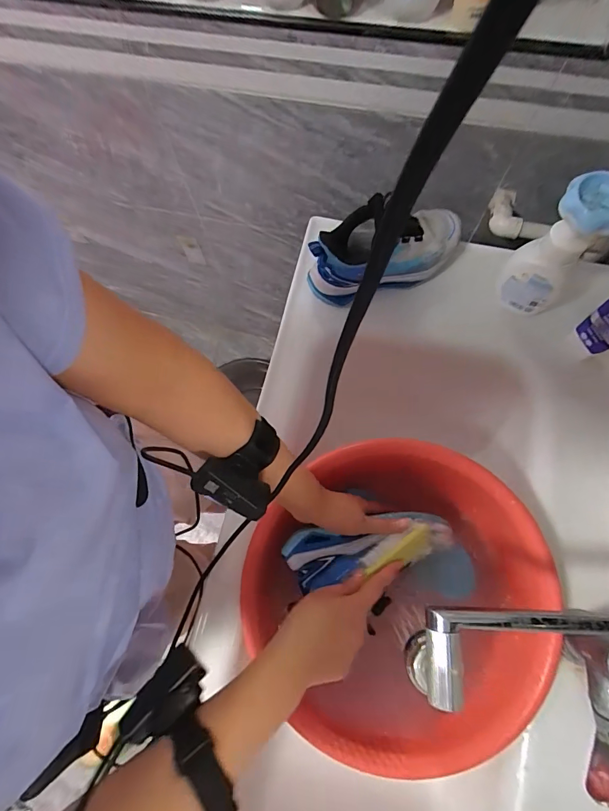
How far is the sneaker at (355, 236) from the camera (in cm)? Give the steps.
Opposite edges: (308, 271), (461, 226)
Real size parallel to the image plane ~ 21.6 cm
Size in the image = sqrt((461 - 308)**2 + (271 - 226)**2) = 159 px
Focal length ~ 390 px
Distance from the camera = focal length * real size / size in the image = 390 * 21.6 / 159 = 53.0 cm
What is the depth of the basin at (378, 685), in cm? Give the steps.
Opposite edges: (402, 439), (402, 780)
Real size parallel to the image plane ~ 41.3 cm
Size in the image = 780 - 439 = 341 px
Distance from the camera = focal length * real size / size in the image = 390 * 41.3 / 341 = 47.2 cm
